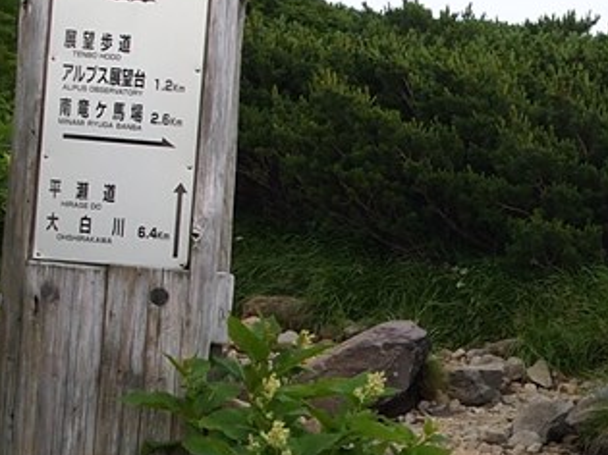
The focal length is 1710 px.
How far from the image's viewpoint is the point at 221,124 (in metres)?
5.26

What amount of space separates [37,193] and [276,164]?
6323mm

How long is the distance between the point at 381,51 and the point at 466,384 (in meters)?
3.36

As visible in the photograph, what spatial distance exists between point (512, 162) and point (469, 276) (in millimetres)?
755

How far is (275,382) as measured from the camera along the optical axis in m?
4.76

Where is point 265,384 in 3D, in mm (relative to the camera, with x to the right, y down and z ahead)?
(-105, 435, 4759)

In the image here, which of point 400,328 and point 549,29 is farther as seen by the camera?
point 549,29

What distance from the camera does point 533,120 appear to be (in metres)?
10.8

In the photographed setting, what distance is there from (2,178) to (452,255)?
3.82 m

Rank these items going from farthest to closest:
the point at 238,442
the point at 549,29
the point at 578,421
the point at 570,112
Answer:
the point at 549,29 > the point at 570,112 > the point at 578,421 > the point at 238,442

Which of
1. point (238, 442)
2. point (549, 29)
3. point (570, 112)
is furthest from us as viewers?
point (549, 29)

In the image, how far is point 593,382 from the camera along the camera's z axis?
8.85m

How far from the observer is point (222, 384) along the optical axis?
4.97m

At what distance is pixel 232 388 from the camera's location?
4927mm

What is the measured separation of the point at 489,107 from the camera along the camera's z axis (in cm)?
1079

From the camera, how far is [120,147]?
206 inches

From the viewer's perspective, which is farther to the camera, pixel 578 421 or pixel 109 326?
pixel 578 421

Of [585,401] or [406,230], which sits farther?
[406,230]

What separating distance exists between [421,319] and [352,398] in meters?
5.56

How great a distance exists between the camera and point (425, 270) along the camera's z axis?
421 inches

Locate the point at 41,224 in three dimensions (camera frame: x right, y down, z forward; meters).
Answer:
(-0.78, -0.01, 5.24)

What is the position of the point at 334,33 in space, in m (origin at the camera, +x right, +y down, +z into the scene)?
(0.22, -1.40, 12.41)

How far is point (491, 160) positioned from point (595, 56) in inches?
55.3
